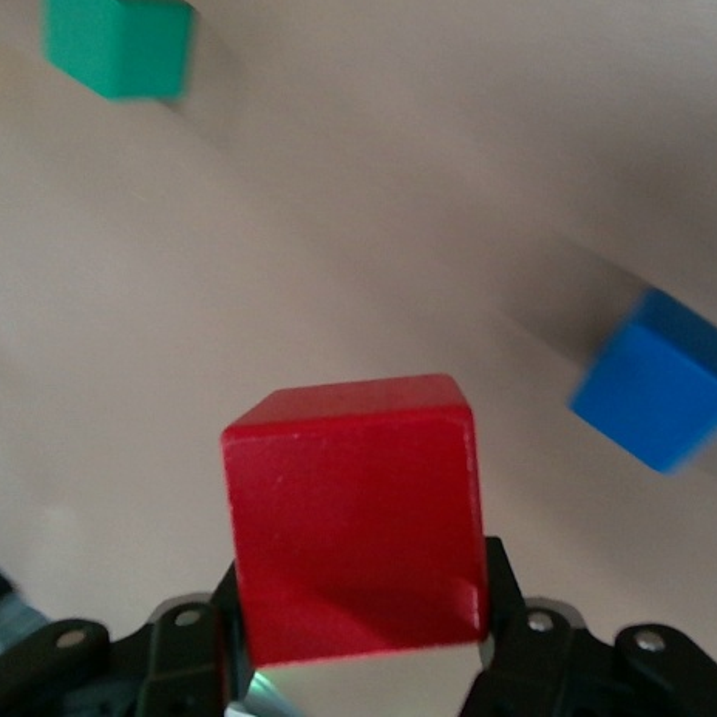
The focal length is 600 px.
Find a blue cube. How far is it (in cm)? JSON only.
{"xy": [660, 391], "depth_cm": 23.2}
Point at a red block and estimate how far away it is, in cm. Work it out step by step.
Location: (351, 478)
Edge pixels: (234, 532), (480, 505)
Apparent size = √((480 − 234)² + (532 − 505)²) = 247 px
True size ≈ 5.0 cm
Depth = focal length × true size / apparent size = 600 × 5.0 / 247 = 12.1 cm
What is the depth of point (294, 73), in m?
0.302
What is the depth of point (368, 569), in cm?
12.0
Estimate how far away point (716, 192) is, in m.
0.240
